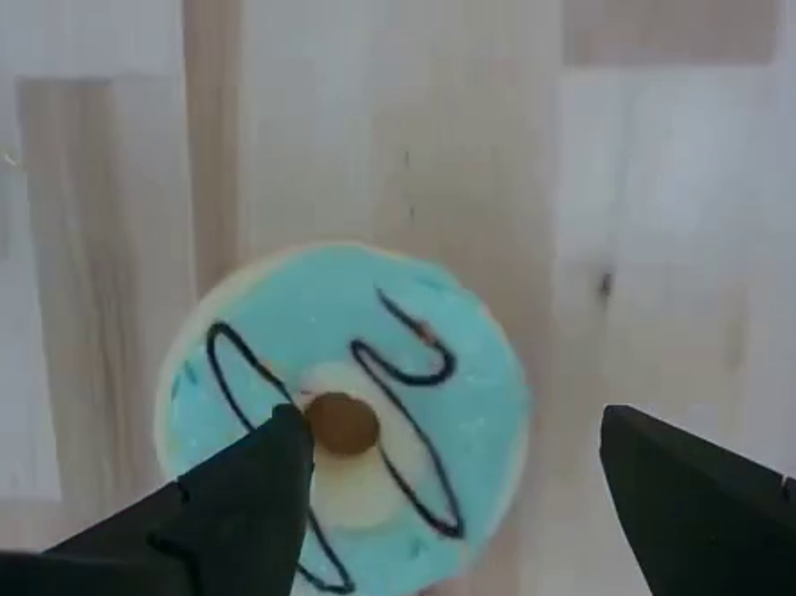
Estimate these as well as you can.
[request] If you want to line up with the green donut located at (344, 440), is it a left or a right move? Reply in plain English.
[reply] That's left.
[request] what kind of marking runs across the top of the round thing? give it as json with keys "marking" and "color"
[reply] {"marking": "zigzag drizzle line", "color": "dark brown or black"}
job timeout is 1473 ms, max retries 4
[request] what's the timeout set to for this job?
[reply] 1473 ms
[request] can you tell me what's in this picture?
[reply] a toy-like donut with blue-green icing and dark squiggly lines sits on a pale wooden surface, with two black gripper fingers reaching in from the bottom.
